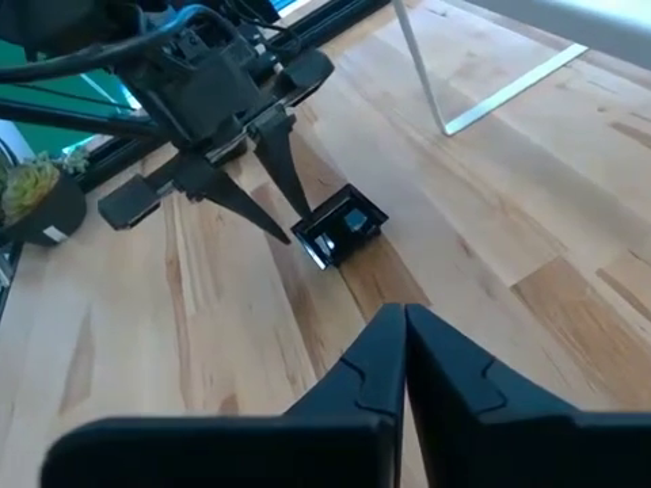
How far is point column 552, row 228 from me, looking through this camera?
Answer:
Approx. 27.4 centimeters
How far is point column 125, row 320 from me, looking through this camera?
Answer:
Approx. 41.7 centimeters
How far is point column 365, row 269 from me, looking through this camera?
Answer:
Approx. 32.4 centimeters
How far is point column 513, row 103 from me, looking through this camera?
Answer:
Approx. 36.2 centimeters
How far is point column 467, row 126 from me, looking through this camera?
Answer:
Approx. 36.9 centimeters
How far is point column 22, row 361 from me, looking through this camera?
Answer:
Approx. 45.0 centimeters
